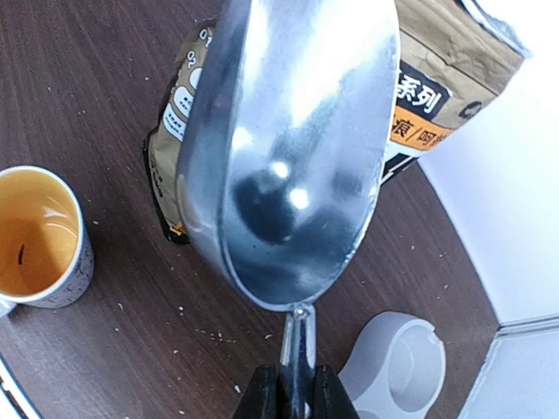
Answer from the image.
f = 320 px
Is the spot at pixel (461,339) nearer the camera than the spot at pixel (80,339), or is it the reverse?

the spot at pixel (80,339)

Is the spot at pixel (392,414) nearer the camera than the spot at pixel (28,130), or is it the reverse?

the spot at pixel (28,130)

Is the spot at pixel (519,73) nearer the camera than the spot at pixel (40,199), or is it the reverse?

the spot at pixel (40,199)

What's the depth to the spot at pixel (391,292) (inches)?

17.6 inches

Could you tell me how far apart the spot at pixel (40,199) and the spot at pixel (461,339) really are (inches)?

26.3 inches

Checking: how far is the spot at pixel (519,73) from the spot at pixel (28,130) (inches)?

28.2 inches

Could you work out the distance between the spot at pixel (391,292) and the spot at pixel (80,339) (inches)?

16.1 inches

